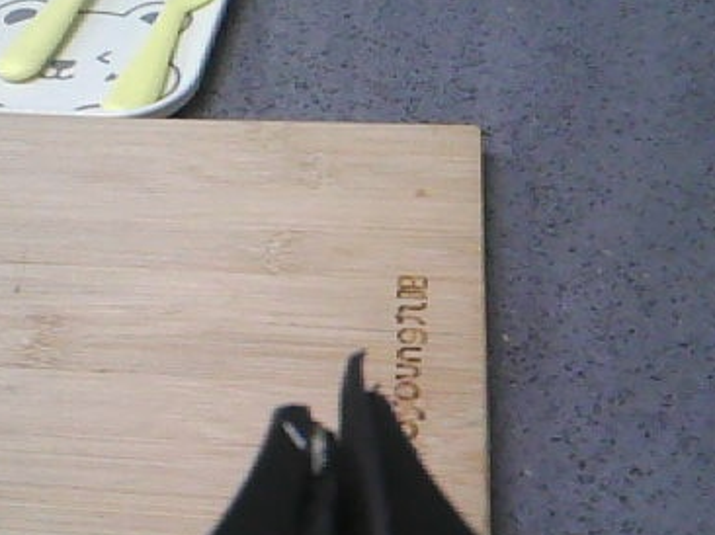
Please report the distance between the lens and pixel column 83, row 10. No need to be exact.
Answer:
0.48 m
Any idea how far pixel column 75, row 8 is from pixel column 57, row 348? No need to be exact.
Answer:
0.22 m
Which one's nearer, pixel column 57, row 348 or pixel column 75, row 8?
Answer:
pixel column 57, row 348
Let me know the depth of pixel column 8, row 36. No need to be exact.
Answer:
0.46 m
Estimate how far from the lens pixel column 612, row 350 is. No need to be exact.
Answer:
0.33 m
